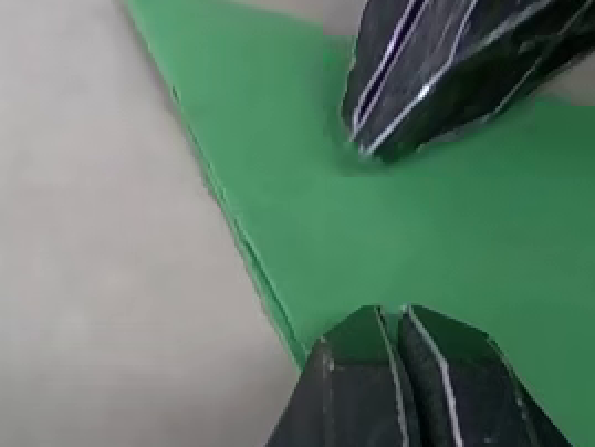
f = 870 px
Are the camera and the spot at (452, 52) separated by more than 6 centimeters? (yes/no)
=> yes
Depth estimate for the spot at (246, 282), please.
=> The spot at (246, 282) sits about 11.3 centimeters away.
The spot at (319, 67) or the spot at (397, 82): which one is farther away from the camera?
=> The farther one is the spot at (319, 67).
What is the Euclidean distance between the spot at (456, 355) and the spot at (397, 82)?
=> About 4.4 centimeters, straight-line.
